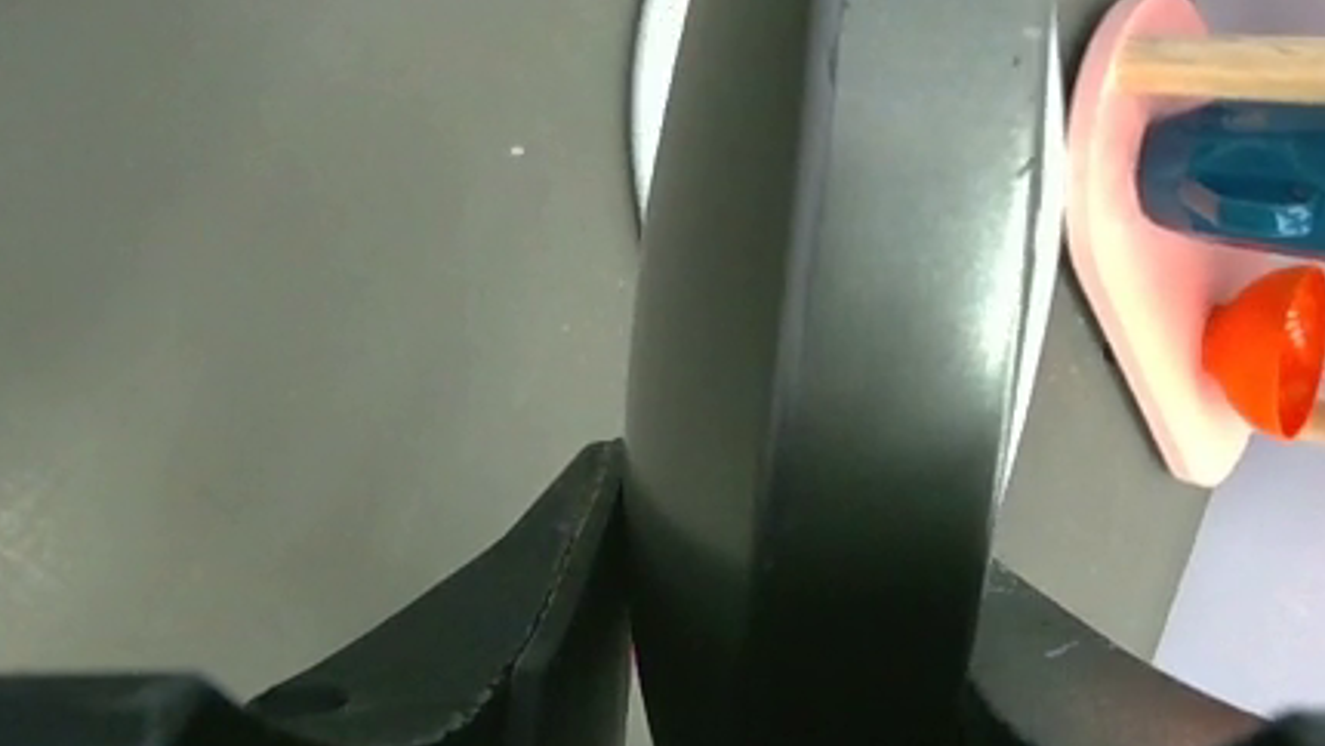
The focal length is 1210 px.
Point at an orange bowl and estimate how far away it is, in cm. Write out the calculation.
Pixel: (1264, 340)
Edge pixels: (1266, 275), (1266, 433)
Apparent size = 433 − 275 = 158 px
True size ≈ 9.7 cm
Distance from the camera = focal length × true size / apparent size = 1210 × 9.7 / 158 = 74.3 cm
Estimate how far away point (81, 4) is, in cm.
26.4
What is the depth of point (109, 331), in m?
0.279
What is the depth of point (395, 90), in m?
0.327
